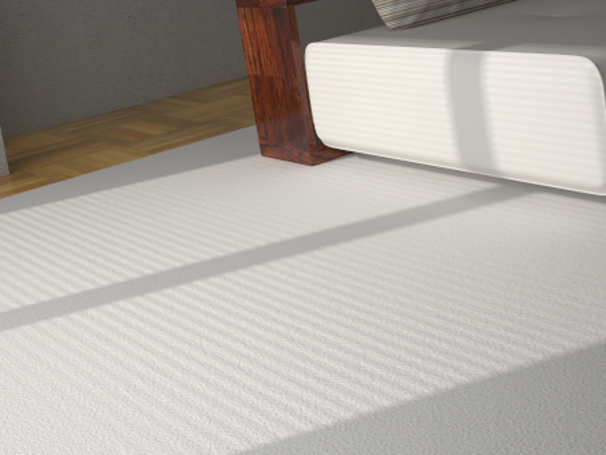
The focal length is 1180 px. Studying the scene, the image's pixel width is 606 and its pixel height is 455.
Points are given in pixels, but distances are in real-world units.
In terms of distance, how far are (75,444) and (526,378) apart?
1043 mm

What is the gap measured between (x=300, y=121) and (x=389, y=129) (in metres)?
0.57

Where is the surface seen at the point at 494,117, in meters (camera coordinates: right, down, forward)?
(0.64, -0.37, 3.97)

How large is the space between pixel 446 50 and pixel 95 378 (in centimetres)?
173

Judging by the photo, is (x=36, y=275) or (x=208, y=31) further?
(x=208, y=31)

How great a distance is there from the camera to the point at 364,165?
4850 mm

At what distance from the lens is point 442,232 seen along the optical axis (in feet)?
12.7

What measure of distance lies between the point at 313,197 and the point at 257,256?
0.64 meters

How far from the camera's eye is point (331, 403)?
2813mm

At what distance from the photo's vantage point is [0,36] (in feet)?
21.5

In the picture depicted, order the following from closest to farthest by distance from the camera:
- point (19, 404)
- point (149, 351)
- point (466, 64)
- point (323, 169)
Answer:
point (19, 404), point (149, 351), point (466, 64), point (323, 169)

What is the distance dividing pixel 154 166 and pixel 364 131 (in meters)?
1.22

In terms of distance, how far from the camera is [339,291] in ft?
11.5

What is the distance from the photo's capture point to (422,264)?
11.9ft

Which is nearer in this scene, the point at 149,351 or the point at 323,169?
the point at 149,351

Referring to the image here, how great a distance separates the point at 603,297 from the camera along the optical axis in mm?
3158

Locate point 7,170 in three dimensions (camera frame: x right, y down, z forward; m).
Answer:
(-1.44, -0.27, 5.73)

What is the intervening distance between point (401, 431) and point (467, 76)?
1.72m

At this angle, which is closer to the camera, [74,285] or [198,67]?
[74,285]

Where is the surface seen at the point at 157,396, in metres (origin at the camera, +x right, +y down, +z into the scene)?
(-0.36, 0.41, 3.00)

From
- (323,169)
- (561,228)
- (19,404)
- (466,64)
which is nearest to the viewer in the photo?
(19,404)

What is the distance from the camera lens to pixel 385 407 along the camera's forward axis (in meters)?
2.75

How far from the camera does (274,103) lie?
16.6 feet
